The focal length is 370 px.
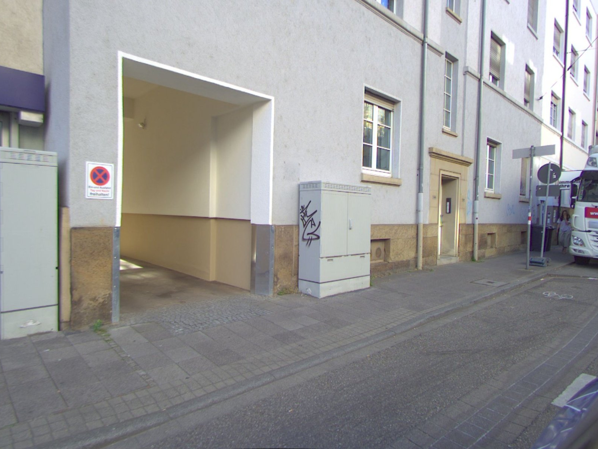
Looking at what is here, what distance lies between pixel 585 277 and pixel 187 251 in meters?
9.55

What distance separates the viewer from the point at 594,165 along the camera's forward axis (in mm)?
11850

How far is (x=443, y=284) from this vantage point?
749 cm

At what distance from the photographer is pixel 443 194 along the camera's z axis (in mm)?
11268

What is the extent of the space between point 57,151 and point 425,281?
21.8 feet

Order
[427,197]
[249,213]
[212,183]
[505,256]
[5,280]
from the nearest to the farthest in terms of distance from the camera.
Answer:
1. [5,280]
2. [249,213]
3. [212,183]
4. [427,197]
5. [505,256]

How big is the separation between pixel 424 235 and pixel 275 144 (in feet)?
17.2

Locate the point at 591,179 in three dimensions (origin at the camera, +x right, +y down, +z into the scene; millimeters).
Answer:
(8761, -1306, 11640)

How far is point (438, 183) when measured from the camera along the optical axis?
32.9 ft

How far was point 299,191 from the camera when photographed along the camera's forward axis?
6.41m

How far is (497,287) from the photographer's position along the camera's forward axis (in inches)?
291

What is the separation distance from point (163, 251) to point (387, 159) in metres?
5.73

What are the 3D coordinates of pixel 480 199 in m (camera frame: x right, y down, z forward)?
(5.55, -0.75, 11.72)

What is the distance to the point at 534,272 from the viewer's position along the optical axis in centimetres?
955

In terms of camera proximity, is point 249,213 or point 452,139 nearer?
point 249,213

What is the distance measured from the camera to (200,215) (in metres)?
7.43

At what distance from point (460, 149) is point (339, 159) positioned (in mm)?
5511

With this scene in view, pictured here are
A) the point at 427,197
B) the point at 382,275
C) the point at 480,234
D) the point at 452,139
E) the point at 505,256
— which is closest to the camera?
the point at 382,275

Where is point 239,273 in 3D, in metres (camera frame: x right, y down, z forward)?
(-1.09, 0.86, 6.69)

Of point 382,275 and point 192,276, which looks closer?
point 192,276

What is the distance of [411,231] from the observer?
29.8ft

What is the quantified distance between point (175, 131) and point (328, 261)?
4477 mm

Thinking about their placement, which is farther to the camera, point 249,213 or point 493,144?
point 493,144
